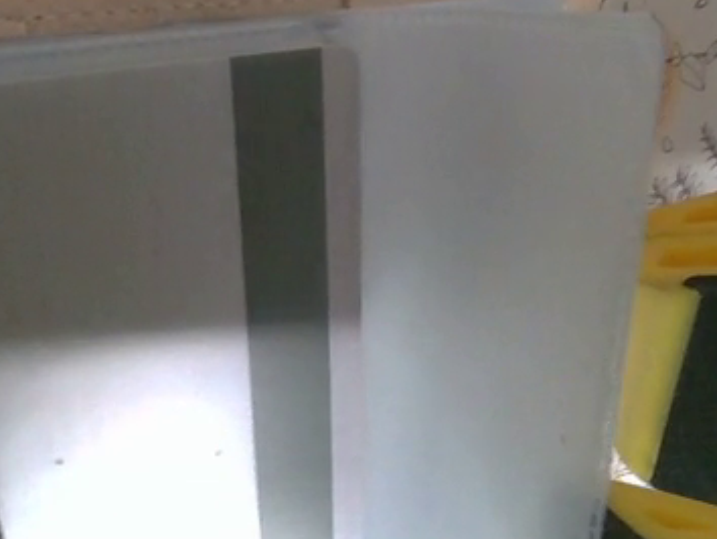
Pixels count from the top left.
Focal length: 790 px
**Range to the surface at column 695, row 280? I need it in centimeters. A rough figure will do.**
12 cm

**what is distance of the surface at column 456, row 155 to the camera
I need it in centimeters. A rough figure will do.**
10 cm

**Give the depth of the surface at column 106, row 157 relative to the camera. I need it in centimeters. A rough figure will do.**
9 cm

**Find the depth of the surface at column 262, row 379. I need it in centimeters. A rough figure will do.**
11 cm

**Estimate the real-world distance between the surface at column 106, row 157 and the surface at column 472, row 450. I need it in centimeters. A rough figure will do.**
6 cm

